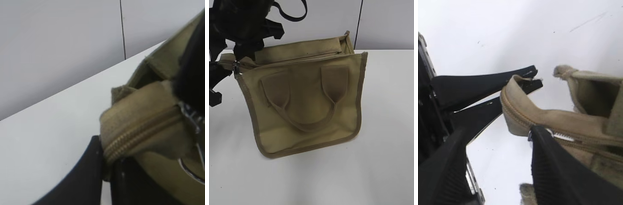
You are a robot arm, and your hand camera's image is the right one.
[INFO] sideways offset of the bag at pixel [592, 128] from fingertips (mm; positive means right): 52
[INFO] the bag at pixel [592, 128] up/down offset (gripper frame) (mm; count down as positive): -6
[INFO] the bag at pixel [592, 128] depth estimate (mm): 125
